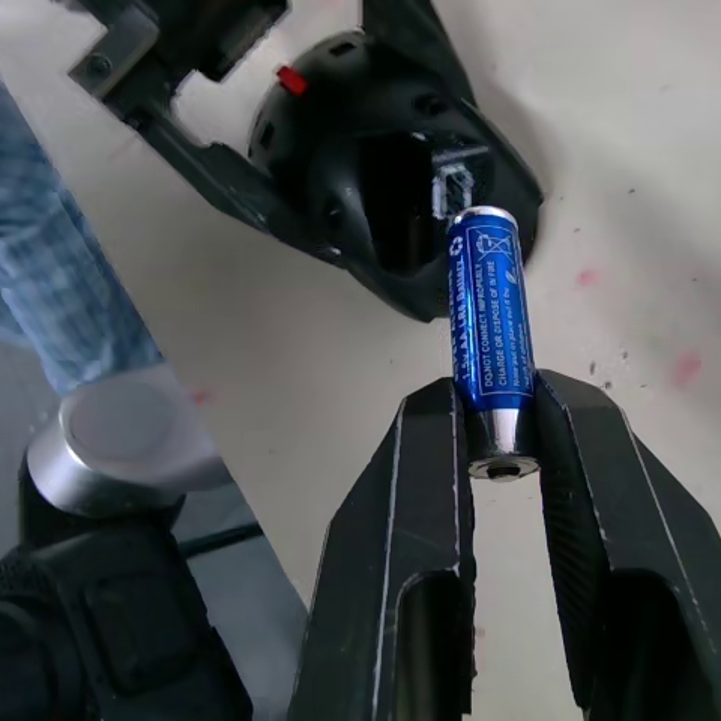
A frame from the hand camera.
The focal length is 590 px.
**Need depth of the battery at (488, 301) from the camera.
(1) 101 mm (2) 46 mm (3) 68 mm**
(1) 101 mm

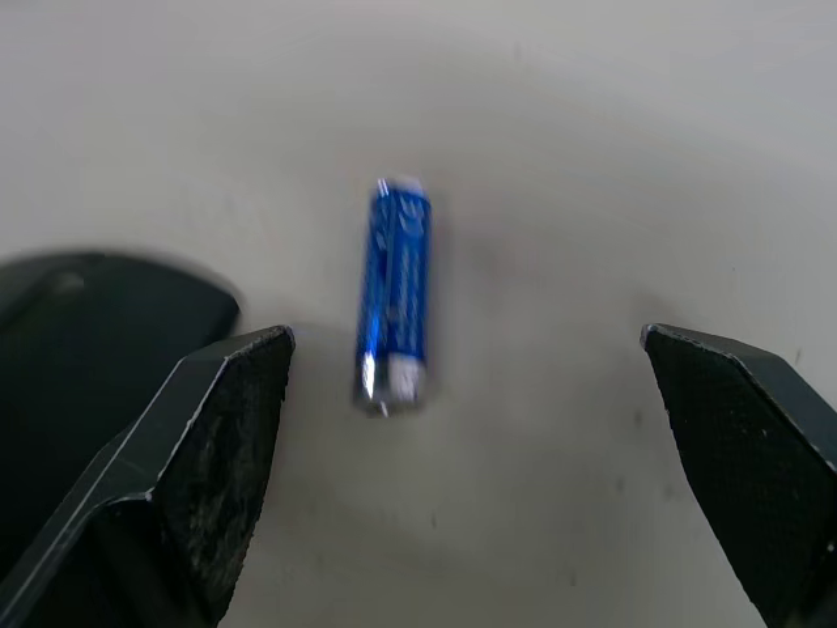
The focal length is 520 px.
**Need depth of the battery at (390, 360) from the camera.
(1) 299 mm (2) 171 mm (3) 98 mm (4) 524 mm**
(3) 98 mm

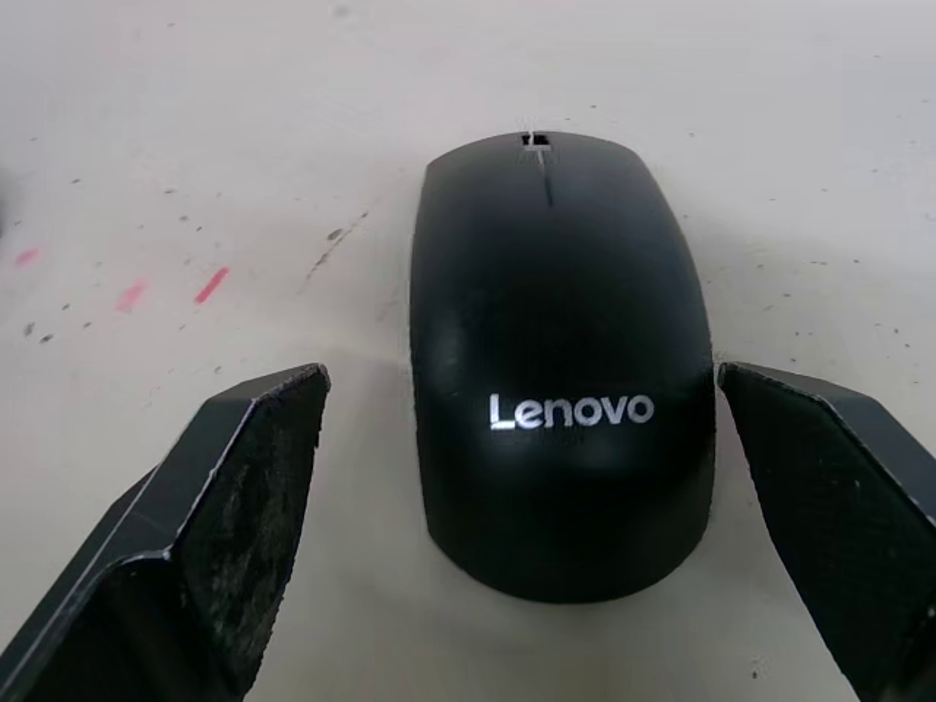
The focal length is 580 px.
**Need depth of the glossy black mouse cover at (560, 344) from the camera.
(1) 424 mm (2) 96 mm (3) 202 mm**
(2) 96 mm

